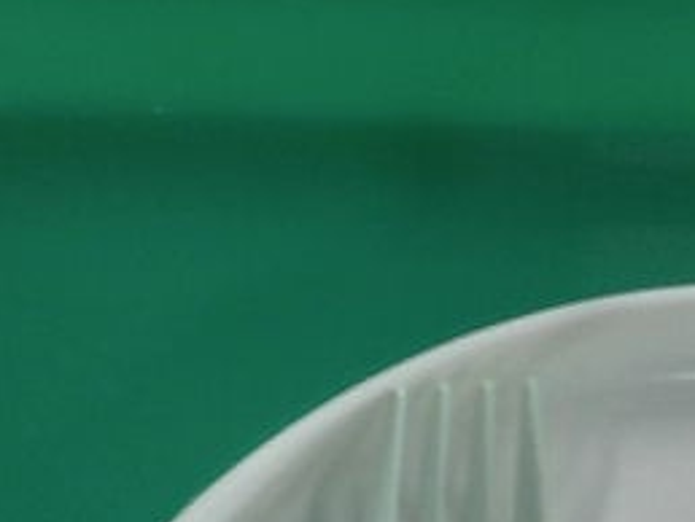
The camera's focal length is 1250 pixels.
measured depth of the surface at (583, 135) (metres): 0.162
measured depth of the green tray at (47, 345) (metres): 0.161
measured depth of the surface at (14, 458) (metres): 0.160
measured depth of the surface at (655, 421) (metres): 0.152
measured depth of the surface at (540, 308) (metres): 0.161
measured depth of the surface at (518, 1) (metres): 0.134
